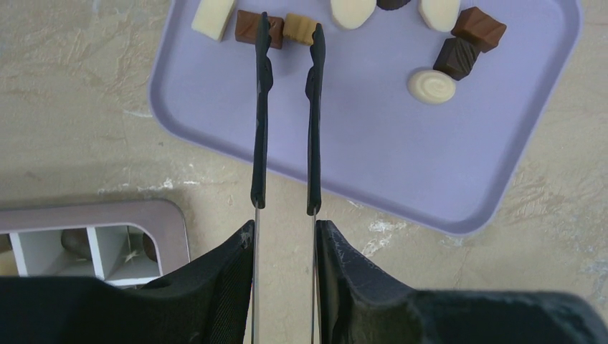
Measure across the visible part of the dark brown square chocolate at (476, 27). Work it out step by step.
Physical size: about 3.6 cm
Opposite edges: (459, 17), (498, 40)
Size in pixels = sqrt((498 - 459)^2 + (40 - 17)^2) = 45 px
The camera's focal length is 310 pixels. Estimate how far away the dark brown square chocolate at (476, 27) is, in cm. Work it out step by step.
Distance from the camera = focal length * physical size / size in pixels = 310 * 3.6 / 45 = 24.8 cm
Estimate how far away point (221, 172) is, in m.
0.259
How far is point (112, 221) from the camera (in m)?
0.204
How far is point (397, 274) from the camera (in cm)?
29.0
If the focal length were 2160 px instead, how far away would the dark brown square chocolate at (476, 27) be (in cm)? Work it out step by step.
Distance from the camera = focal length * physical size / size in pixels = 2160 * 3.6 / 45 = 172.8 cm
